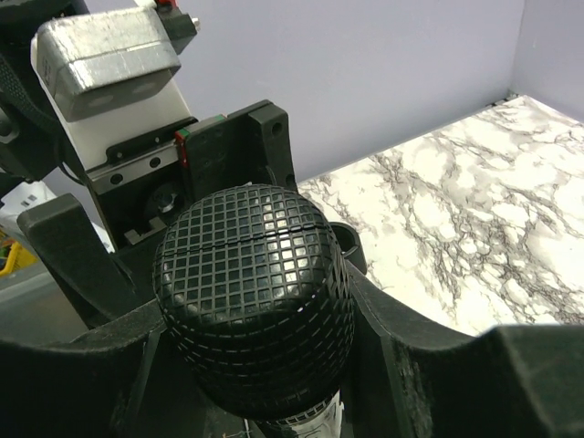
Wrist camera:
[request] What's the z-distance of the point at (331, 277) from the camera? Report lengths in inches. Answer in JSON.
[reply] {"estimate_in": 3.1}
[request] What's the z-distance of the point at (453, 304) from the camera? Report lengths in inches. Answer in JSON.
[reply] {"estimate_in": 19.2}
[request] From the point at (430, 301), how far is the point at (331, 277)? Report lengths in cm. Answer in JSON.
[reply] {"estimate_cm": 46.9}
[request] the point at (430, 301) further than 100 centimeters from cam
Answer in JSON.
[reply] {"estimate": false}
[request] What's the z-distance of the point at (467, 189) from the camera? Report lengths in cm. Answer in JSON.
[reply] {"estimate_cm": 62.3}
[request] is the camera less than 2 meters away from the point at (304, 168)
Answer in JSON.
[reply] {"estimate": true}
